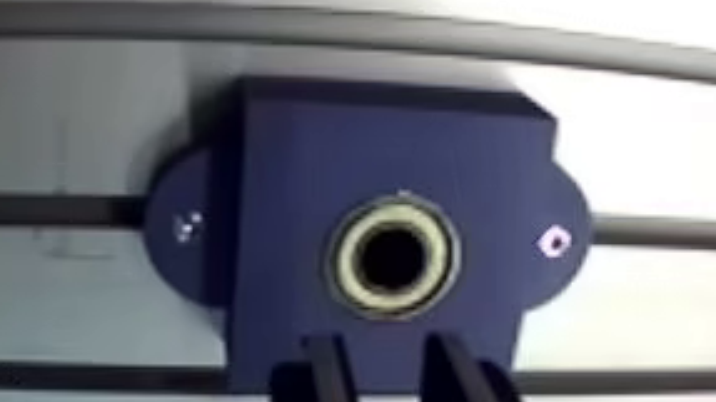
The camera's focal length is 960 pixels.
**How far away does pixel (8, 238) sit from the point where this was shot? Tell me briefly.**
I'd estimate 23.8 centimetres.

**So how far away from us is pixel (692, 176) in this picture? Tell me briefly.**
The depth is 26.7 centimetres.

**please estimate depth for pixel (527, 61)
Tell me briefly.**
It's about 24.9 centimetres away.

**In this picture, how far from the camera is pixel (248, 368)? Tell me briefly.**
I'd say 23.6 centimetres.

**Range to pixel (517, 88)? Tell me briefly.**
24.8 centimetres, roughly.

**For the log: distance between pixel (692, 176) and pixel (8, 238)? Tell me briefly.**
roughly 19.1 centimetres

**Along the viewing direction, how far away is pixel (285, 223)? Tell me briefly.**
Looks like 22.4 centimetres.

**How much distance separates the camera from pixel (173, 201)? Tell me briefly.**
Its depth is about 23.3 centimetres.

